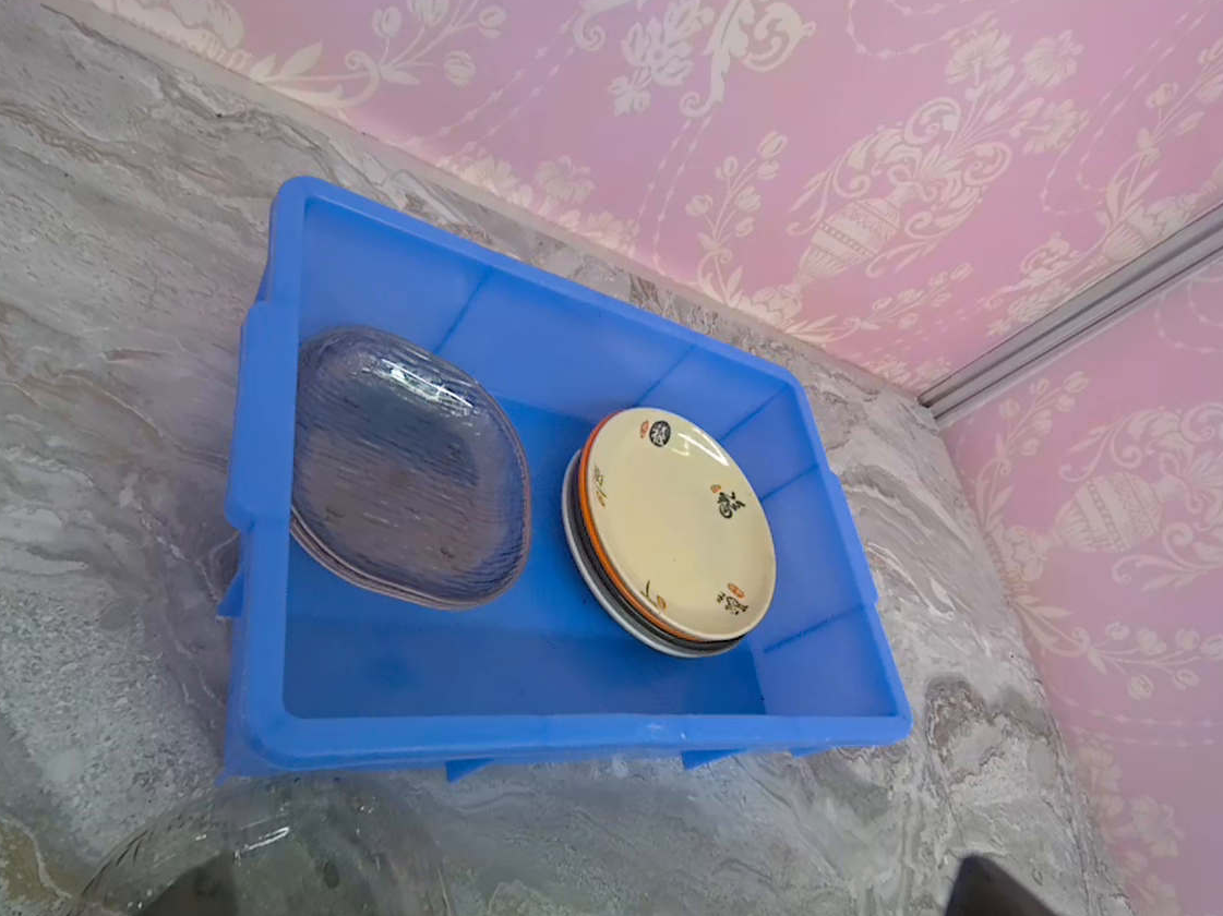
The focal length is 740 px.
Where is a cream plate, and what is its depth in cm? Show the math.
Location: (682, 515)
Endpoints: (600, 425), (752, 628)
Apparent size = √((752 − 600)² + (628 − 425)²) = 254 px
Physical size ≈ 15.3 cm
Distance = focal length × physical size / apparent size = 740 × 15.3 / 254 = 44.6 cm
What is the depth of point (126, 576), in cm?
31.0
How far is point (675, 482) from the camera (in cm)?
50.2
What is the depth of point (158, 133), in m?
0.422
